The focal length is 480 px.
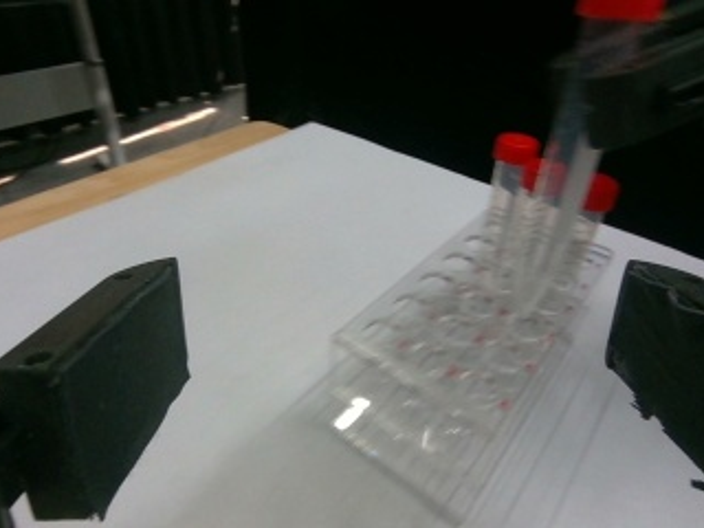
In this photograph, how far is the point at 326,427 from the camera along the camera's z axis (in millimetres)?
255

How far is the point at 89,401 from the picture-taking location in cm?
6.7

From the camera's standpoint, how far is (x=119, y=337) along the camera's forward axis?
74mm

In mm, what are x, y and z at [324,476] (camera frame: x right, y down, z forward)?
(-14, 104, 233)

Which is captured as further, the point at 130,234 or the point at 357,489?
the point at 130,234

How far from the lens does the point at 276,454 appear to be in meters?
0.241

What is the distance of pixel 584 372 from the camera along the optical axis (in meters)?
0.294

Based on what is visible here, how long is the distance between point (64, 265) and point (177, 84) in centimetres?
219.5

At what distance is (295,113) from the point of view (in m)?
1.439

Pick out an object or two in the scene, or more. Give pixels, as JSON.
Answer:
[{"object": "clear rack", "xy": [436, 386]}]

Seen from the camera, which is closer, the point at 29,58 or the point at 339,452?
the point at 339,452

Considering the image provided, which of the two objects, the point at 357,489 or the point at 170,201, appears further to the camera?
the point at 170,201

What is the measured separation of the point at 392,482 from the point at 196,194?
323 mm

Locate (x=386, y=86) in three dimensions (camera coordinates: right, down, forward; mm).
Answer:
(81, -423, 1140)

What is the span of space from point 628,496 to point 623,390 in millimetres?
71

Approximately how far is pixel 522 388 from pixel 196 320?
211 mm

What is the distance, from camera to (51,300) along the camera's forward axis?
1.060 feet

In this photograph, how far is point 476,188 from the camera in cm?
48.3
